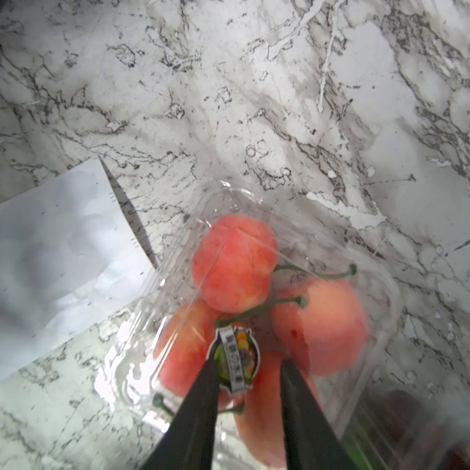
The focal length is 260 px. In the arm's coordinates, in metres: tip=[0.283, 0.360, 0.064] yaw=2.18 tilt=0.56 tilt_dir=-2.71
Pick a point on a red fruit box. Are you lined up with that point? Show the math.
Red fruit box: at (261, 292)
Where the gripper would land: (250, 370)
Gap right in the picture ≈ 0.006 m
Gap up in the picture ≈ 0.026 m
Picture right, in the arm's axes = (cos(yaw), sin(yaw)) = (cos(2.18), sin(2.18)) = (-0.572, 0.820)
Picture up, in the arm's axes = (-sin(yaw), cos(yaw)) = (-0.820, -0.572)
Move = gap right * picture right + gap up * picture up = 0.006 * (-0.572, 0.820) + 0.026 * (-0.820, -0.572) = (-0.025, -0.010) m
Goal = tip + move = (0.283, 0.360) + (-0.025, -0.010) = (0.258, 0.350) m
Distance to move = sqrt((-0.025)^2 + (-0.010)^2) = 0.027 m
Lined up (within 0.02 m)? 0.027 >= 0.02, so no
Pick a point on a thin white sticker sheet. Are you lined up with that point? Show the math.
Thin white sticker sheet: at (18, 279)
Where the gripper would land: (250, 370)
Gap right in the picture ≈ -0.118 m
Gap up in the picture ≈ 0.027 m
Picture right, in the arm's axes = (cos(yaw), sin(yaw)) = (cos(2.18), sin(2.18)) = (-0.572, 0.820)
Picture up, in the arm's axes = (-sin(yaw), cos(yaw)) = (-0.820, -0.572)
Move = gap right * picture right + gap up * picture up = -0.118 * (-0.572, 0.820) + 0.027 * (-0.820, -0.572) = (0.045, -0.112) m
Goal = tip + move = (0.283, 0.360) + (0.045, -0.112) = (0.328, 0.248) m
Distance to move = sqrt(0.045^2 + (-0.112)^2) = 0.121 m
Lined up (within 0.02 m)? 0.121 >= 0.02, so no
